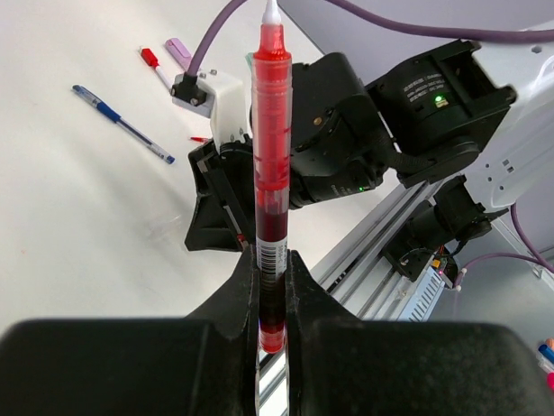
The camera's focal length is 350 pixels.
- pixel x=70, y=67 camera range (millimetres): 449
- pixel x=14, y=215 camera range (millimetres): 331
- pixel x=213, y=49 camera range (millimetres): 613
